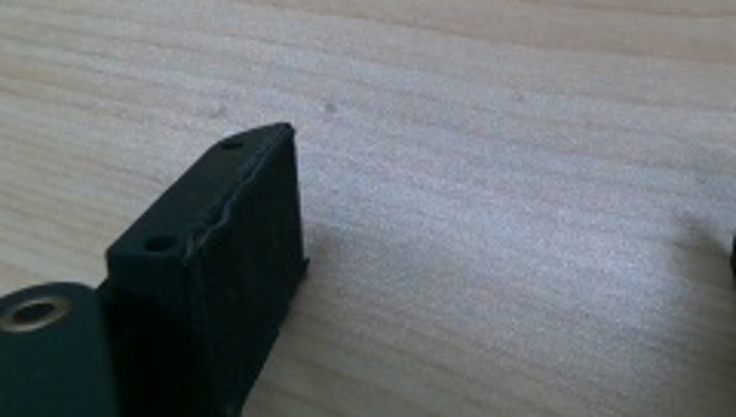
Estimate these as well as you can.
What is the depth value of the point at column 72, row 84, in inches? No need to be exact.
5 in.

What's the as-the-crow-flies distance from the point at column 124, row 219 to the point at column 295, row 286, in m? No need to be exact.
0.03 m.

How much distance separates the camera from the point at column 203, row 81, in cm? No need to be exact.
13 cm.

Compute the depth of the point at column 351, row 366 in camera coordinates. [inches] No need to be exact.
4 in.

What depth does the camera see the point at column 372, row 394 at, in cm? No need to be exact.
10 cm.

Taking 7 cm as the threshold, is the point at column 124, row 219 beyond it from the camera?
Yes.

